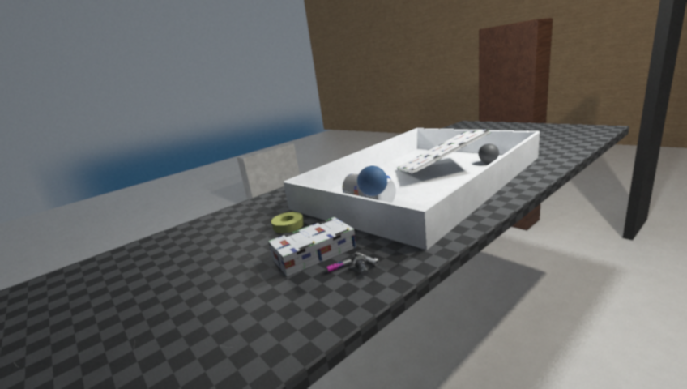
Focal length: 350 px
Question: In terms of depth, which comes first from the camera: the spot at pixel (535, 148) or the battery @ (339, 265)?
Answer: the battery @ (339, 265)

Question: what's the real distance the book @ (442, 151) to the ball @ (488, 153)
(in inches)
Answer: 5.6 inches

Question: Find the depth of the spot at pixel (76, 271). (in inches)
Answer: 28.9 inches

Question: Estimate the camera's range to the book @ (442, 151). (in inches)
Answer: 37.5 inches

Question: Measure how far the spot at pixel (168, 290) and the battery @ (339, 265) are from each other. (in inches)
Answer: 11.9 inches

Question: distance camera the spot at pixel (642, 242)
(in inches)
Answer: 72.3 inches

